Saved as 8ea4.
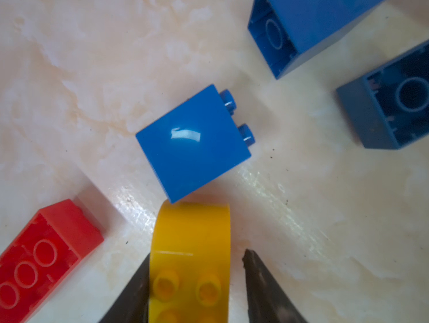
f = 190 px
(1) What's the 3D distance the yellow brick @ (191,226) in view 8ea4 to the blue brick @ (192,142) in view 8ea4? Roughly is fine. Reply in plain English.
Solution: 0.03 meters
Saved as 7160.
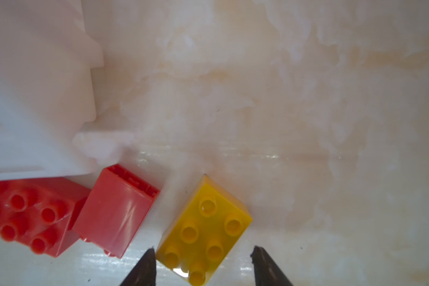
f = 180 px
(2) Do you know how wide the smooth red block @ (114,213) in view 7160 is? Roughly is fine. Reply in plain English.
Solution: About 0.03 meters.
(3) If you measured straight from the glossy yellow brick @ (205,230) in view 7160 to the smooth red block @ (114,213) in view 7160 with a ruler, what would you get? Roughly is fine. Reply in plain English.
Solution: Around 0.05 meters, point to point.
